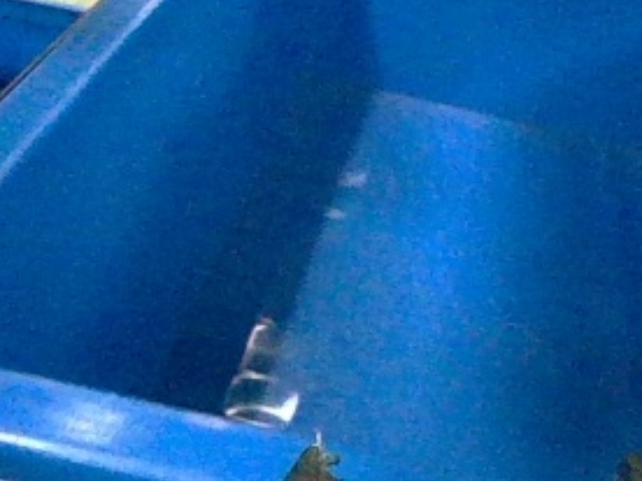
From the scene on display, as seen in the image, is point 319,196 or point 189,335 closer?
point 189,335

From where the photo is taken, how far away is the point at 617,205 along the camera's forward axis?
1.860 ft

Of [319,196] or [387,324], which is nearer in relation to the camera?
[387,324]

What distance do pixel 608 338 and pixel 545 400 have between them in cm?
6.3

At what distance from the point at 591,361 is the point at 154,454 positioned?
338 mm

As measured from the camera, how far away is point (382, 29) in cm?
60.7

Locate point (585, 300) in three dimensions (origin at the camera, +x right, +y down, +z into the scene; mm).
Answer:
(143, 33, 494)

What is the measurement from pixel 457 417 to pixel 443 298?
8.0cm

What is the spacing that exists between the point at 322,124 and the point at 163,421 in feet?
1.41

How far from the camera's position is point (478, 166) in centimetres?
58.0

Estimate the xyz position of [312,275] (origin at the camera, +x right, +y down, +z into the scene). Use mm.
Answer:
(-3, 18, 480)

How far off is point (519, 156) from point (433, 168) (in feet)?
0.21

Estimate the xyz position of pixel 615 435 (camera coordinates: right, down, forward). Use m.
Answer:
(0.137, 0.091, 0.421)

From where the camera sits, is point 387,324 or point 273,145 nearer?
point 387,324

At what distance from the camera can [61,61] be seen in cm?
27.3

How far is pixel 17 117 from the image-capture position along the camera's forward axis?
0.25m

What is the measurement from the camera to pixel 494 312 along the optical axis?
1.567 feet

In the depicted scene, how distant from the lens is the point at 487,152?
59.3cm

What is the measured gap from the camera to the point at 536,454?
407 millimetres

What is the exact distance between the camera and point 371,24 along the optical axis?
23.87 inches
